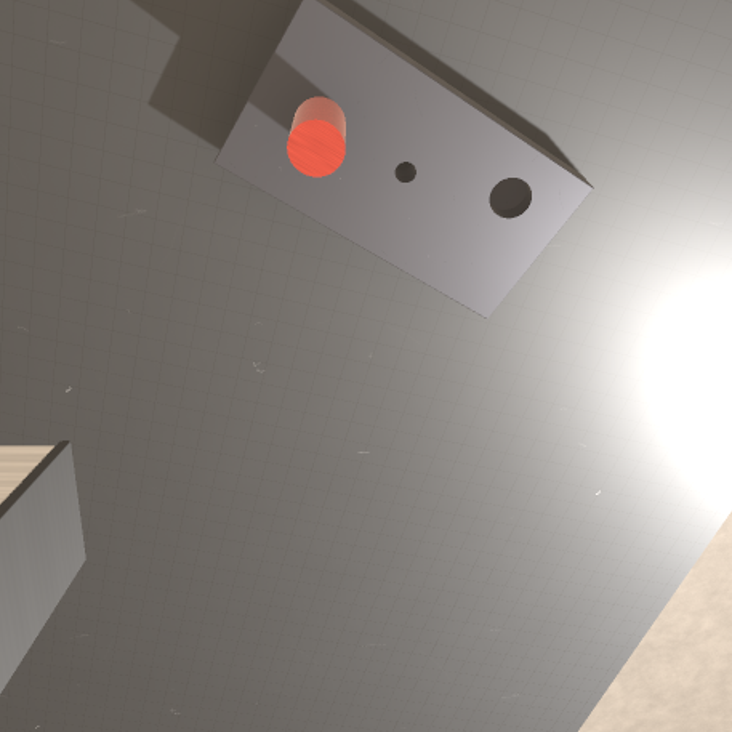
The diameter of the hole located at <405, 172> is 11 millimetres.
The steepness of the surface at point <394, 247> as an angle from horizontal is 0 degrees.
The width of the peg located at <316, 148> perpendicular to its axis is 25 millimetres.
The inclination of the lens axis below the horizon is 57 degrees.
